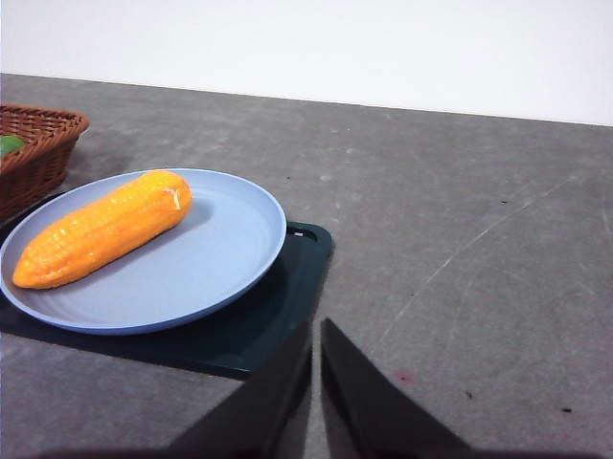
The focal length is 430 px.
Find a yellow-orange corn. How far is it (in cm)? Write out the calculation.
Position in the image: (144, 207)
Edges: (85, 205), (114, 258)
Span in the image = √((114 − 85)² + (258 − 205)²) = 60 px
True span ≈ 4.3 cm
Depth = focal length × true span / span in the image = 430 × 4.3 / 60 = 30.8 cm
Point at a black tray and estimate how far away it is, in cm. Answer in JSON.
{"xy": [228, 343], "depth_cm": 26.2}
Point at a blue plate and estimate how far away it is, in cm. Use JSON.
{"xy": [207, 260], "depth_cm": 32.6}
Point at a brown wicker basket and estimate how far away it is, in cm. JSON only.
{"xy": [33, 169], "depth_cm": 37.6}
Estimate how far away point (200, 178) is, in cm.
39.7
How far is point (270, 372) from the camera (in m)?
0.088
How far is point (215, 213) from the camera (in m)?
0.379
